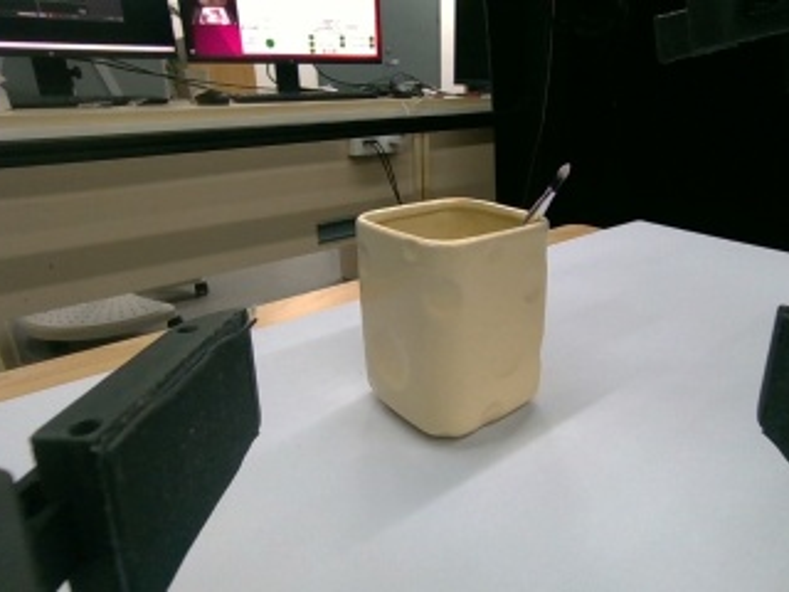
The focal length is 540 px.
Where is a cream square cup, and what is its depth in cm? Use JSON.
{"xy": [449, 252], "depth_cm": 23.6}
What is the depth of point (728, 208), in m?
1.079
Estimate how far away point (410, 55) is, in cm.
295.0
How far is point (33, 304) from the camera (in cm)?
117.7
